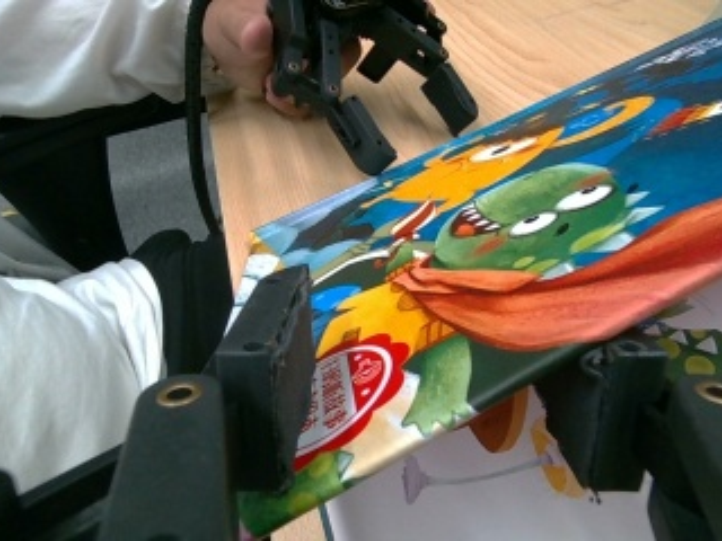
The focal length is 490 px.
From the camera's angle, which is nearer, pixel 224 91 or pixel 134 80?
pixel 134 80

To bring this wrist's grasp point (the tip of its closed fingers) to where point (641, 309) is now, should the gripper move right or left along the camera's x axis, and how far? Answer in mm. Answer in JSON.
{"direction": "right", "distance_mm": 34}

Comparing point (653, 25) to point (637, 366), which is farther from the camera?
point (653, 25)

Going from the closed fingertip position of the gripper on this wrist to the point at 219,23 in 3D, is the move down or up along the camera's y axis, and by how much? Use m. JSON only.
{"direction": "up", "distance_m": 0.157}

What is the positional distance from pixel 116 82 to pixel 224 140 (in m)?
0.09

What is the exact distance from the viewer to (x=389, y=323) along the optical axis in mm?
120

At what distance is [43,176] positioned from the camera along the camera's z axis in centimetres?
42.0

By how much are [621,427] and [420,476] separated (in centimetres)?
12.0

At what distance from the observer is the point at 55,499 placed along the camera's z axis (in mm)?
65

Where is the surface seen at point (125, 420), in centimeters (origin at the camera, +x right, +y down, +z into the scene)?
(-12.1, 7.7, 25.4)

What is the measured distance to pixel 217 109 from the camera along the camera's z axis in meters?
0.38

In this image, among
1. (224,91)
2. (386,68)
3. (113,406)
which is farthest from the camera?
(224,91)

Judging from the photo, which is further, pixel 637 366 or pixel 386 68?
pixel 386 68

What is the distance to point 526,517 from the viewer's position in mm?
164

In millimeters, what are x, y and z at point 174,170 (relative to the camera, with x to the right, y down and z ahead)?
(-570, -308, 1521)

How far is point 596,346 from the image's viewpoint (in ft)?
0.26

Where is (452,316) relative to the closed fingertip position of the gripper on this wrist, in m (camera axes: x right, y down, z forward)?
(0.007, 0.004, -0.007)

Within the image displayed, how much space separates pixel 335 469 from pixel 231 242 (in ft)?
0.71

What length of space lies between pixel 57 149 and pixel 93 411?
0.885 feet

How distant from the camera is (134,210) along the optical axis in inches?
55.62

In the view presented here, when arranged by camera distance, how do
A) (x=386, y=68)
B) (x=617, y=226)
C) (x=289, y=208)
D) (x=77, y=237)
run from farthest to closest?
(x=77, y=237) → (x=386, y=68) → (x=289, y=208) → (x=617, y=226)

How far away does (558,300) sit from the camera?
90mm

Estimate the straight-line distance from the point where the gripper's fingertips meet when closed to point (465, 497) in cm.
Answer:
9.8

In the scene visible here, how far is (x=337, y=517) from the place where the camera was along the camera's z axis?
0.571 ft

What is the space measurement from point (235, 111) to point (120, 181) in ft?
4.31

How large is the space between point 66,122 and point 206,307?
21.0 centimetres

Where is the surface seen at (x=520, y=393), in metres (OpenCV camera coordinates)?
(0.063, 0.049, 0.193)
